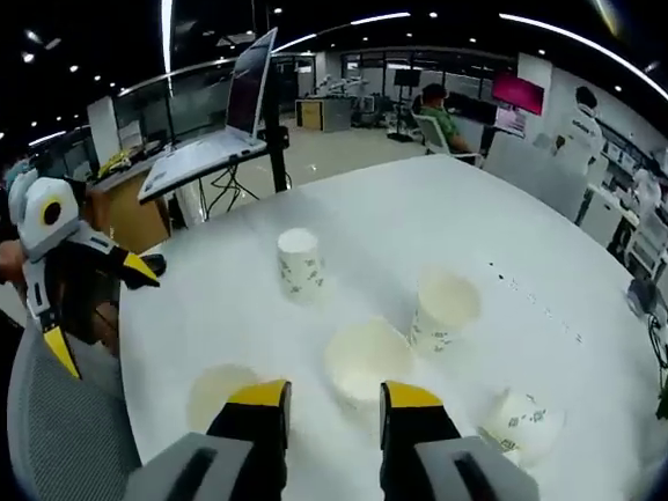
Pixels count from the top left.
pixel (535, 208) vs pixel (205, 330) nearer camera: pixel (205, 330)
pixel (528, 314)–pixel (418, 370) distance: 22.9 centimetres
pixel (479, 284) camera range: 35.2 centimetres
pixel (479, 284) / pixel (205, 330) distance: 43.1 centimetres
